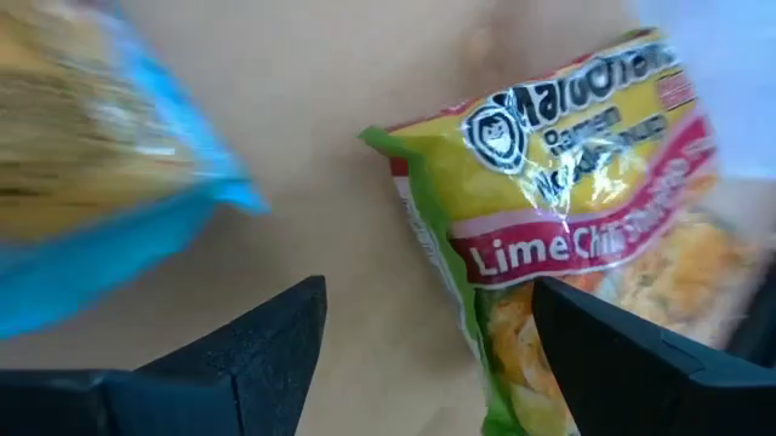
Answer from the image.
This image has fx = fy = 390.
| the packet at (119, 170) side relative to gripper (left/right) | left |
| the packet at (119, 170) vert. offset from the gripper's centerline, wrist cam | up: 4.0cm |
